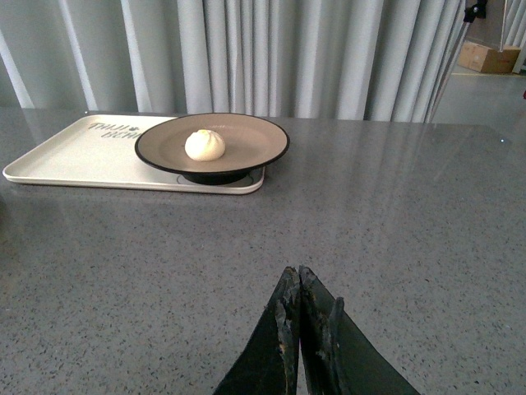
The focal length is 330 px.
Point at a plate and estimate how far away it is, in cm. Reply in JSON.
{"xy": [256, 141], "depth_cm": 52.4}
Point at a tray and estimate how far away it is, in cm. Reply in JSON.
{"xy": [92, 154], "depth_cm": 55.1}
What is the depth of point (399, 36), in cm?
64.4
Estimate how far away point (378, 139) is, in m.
0.645
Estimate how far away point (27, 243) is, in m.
0.362
